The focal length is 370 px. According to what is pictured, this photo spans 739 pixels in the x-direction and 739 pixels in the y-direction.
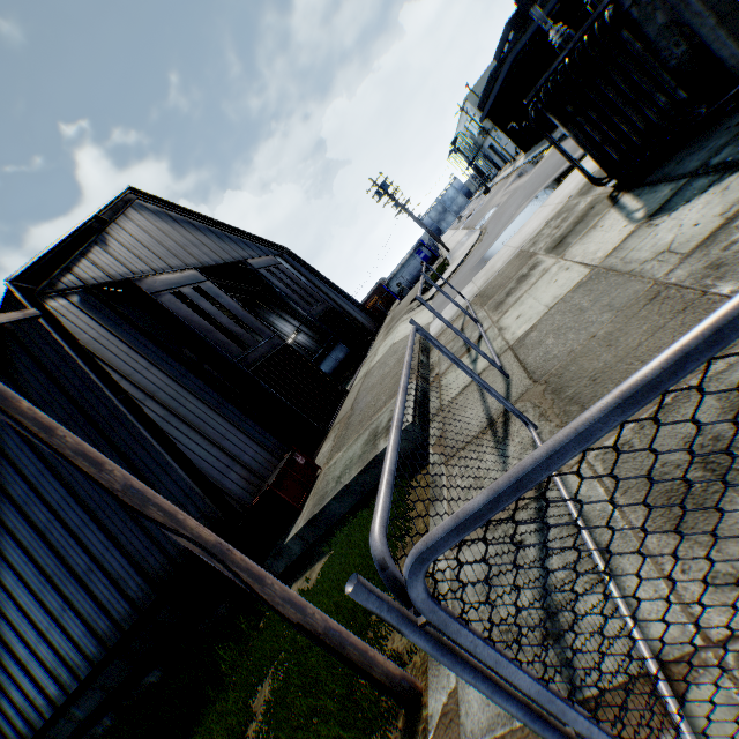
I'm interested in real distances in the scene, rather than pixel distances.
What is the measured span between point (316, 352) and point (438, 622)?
3672cm

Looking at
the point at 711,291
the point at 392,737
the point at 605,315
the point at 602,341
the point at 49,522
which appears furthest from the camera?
the point at 49,522

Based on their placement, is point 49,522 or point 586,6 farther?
point 586,6

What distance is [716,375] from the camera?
10.7ft

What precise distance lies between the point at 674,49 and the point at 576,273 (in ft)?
13.4

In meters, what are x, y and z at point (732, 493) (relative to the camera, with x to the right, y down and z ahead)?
(2.50, 0.86, 2.55)

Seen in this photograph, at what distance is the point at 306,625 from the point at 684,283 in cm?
568

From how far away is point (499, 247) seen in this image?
55.5ft

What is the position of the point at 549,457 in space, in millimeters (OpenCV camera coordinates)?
(441, 217, 907)

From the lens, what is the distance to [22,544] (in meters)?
13.8

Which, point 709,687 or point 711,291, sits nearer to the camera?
point 709,687

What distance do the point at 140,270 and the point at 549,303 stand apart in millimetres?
16774

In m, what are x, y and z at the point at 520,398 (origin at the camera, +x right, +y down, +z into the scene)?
(2.35, 0.46, 5.77)

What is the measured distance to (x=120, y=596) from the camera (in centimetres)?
1224

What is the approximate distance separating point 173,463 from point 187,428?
6.01ft

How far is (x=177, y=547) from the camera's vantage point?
11.0m

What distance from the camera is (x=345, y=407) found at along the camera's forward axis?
17.5 metres

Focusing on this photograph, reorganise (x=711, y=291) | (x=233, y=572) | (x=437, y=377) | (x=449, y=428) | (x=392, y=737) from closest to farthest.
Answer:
(x=233, y=572) < (x=392, y=737) < (x=711, y=291) < (x=449, y=428) < (x=437, y=377)

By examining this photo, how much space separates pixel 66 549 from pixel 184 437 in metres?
6.48

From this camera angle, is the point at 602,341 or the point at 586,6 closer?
the point at 602,341

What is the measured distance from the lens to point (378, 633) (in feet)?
16.5

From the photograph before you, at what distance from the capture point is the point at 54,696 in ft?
50.3

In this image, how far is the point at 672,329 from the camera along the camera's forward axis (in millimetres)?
4078
